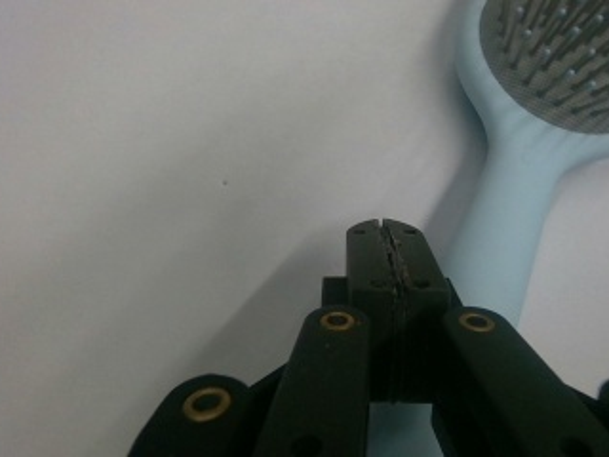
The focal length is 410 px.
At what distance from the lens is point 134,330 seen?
0.120 metres

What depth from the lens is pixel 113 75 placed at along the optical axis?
0.147m

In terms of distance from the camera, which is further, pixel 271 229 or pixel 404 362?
pixel 271 229

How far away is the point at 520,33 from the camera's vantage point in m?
0.106

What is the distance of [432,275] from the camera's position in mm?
80

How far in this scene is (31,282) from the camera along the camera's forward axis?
12.5 centimetres

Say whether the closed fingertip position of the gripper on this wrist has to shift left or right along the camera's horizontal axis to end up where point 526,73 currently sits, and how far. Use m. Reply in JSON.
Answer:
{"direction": "right", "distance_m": 0.039}

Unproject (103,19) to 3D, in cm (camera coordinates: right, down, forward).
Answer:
(-7.1, -7.5, 15.5)

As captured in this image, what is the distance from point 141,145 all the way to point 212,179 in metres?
0.026

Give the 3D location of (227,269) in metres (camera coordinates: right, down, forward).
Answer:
(-0.022, 0.012, 0.124)

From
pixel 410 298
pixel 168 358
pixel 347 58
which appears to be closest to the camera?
pixel 410 298

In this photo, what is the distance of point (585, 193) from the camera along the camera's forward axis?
0.127 metres

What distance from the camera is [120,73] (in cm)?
14.7

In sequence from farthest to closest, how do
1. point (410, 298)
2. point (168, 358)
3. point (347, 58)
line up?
point (347, 58) > point (168, 358) > point (410, 298)

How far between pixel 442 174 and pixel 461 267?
4.7 centimetres

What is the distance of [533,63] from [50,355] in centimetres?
15.3

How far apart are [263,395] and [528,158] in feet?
0.284

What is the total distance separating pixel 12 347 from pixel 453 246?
12.1cm

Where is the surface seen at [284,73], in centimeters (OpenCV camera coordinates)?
(-0.7, -5.4, 14.5)

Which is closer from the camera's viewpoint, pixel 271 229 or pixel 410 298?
pixel 410 298

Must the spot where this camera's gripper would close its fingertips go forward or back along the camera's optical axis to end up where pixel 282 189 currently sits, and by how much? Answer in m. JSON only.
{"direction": "forward", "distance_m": 0.020}

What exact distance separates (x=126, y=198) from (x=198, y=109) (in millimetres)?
37

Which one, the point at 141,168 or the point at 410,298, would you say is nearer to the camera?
the point at 410,298

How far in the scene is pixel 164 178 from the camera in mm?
134

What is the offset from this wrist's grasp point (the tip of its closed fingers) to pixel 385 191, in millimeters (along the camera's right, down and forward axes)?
(5, -19, 18)

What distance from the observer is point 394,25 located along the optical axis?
0.150 metres

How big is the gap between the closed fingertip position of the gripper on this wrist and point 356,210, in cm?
2.2
